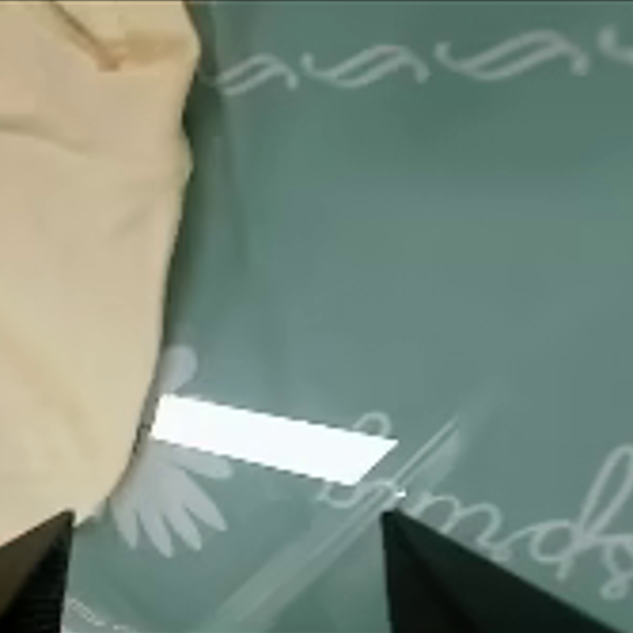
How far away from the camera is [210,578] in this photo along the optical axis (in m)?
0.33

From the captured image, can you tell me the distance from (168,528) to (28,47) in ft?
0.59

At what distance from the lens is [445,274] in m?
0.22

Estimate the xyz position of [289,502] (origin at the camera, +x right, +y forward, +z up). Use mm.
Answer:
(-9, 283, -61)

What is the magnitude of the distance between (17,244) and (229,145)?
0.335 ft

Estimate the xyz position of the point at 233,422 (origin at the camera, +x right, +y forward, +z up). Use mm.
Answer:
(-27, 285, -35)

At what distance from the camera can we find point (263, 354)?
264 millimetres

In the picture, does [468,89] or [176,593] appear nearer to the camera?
[468,89]

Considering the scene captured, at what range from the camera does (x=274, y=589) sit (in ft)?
1.00

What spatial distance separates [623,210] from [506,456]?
0.07 metres

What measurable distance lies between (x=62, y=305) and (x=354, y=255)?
121mm

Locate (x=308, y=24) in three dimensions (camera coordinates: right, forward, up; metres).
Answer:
(-0.002, 0.215, 0.070)

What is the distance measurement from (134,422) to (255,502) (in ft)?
0.17

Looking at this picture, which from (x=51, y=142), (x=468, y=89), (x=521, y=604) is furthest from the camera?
(x=51, y=142)

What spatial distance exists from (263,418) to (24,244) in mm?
105

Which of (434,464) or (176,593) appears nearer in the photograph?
(434,464)

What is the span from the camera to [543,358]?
21.5cm

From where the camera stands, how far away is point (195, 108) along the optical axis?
0.24 meters

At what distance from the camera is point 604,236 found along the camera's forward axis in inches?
7.78

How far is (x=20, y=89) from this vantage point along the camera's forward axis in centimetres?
26.8

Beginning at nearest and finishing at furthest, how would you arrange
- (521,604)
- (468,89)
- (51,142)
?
(521,604), (468,89), (51,142)

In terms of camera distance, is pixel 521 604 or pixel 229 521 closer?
pixel 521 604

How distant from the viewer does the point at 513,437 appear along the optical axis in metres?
0.23
